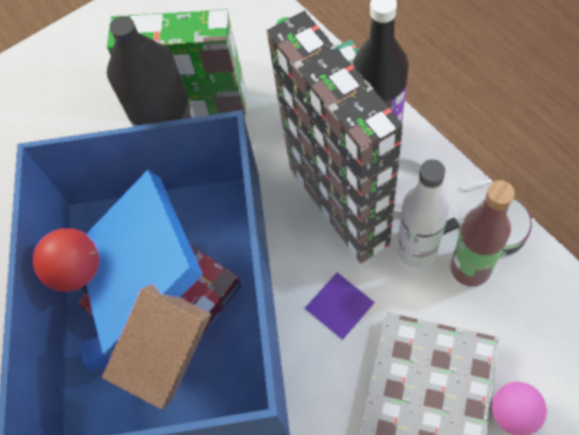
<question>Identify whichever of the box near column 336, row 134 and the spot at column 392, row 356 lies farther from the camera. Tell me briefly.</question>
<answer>I'd go with the spot at column 392, row 356.</answer>
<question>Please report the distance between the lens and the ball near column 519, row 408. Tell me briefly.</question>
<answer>821 millimeters from the camera.</answer>
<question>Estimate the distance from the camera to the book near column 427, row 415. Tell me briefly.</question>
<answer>I'd estimate 862 millimeters.</answer>
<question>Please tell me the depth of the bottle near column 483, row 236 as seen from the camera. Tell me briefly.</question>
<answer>Roughly 825 millimeters.</answer>
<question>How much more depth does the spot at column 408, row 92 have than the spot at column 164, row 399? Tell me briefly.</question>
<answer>It's 1414 millimeters deeper.</answer>
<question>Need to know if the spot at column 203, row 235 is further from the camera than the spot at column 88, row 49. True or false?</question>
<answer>false</answer>
